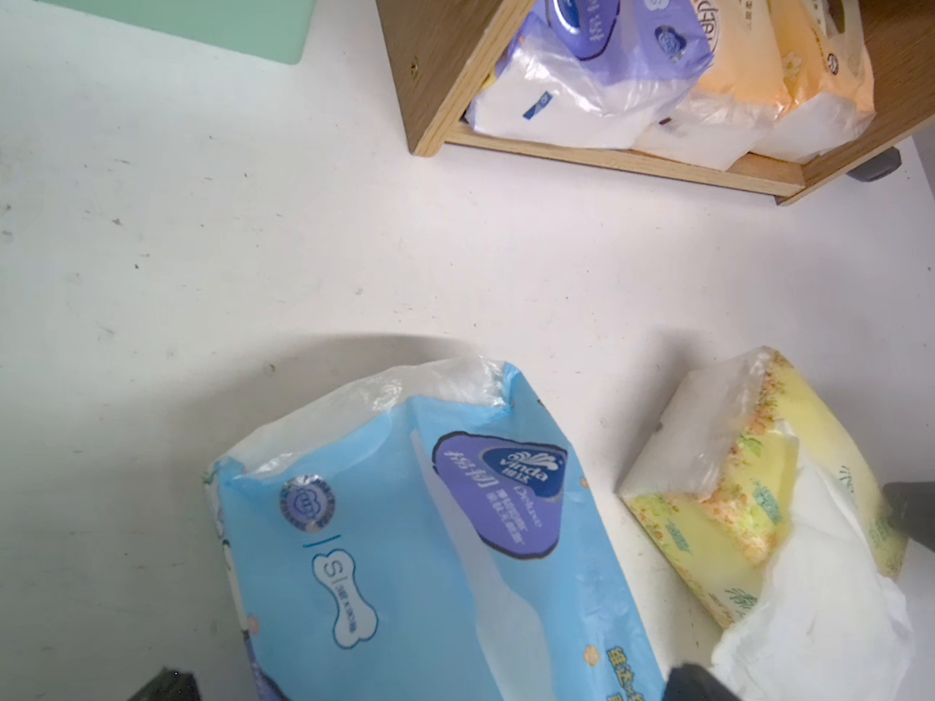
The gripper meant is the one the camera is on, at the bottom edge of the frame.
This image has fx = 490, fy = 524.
Estimate the distance between the fingertips and the pale-yellow pack at pixel [709, 483].
15.1 cm.
distance from fingertips to the light-blue tissue pack at pixel [455, 669]?
2.7 cm.
